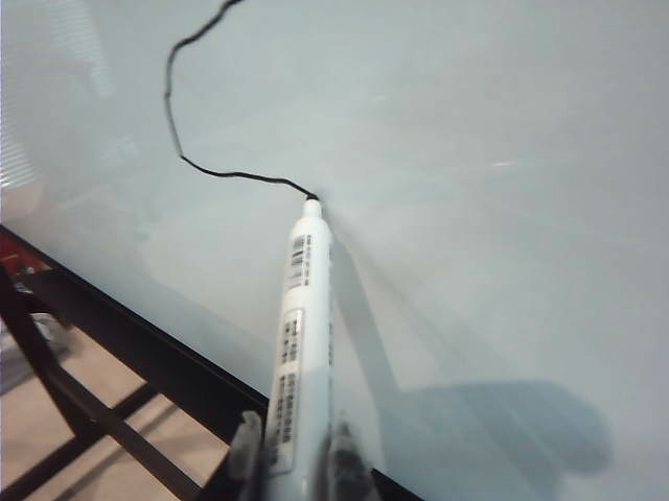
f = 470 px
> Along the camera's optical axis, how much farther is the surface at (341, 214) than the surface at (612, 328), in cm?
It's 4.8 cm deeper.
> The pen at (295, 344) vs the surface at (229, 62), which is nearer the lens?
The pen at (295, 344) is the nearer one.
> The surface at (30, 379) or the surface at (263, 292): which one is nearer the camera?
The surface at (263, 292) is nearer.
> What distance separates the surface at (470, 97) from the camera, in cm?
Its depth is about 12.8 cm.
